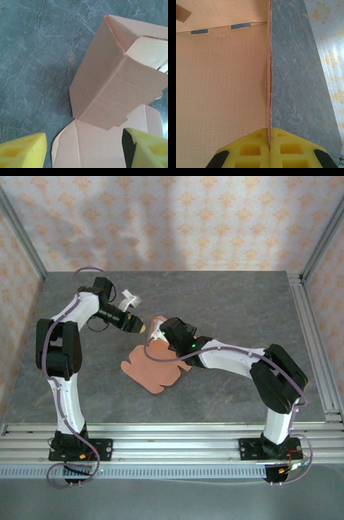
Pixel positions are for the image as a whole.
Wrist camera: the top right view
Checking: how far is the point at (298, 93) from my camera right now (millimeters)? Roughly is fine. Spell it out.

three hundred thirty millimetres

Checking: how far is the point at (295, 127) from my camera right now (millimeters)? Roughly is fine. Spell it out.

three hundred fourteen millimetres

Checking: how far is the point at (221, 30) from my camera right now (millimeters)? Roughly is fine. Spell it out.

one hundred thirty-one millimetres

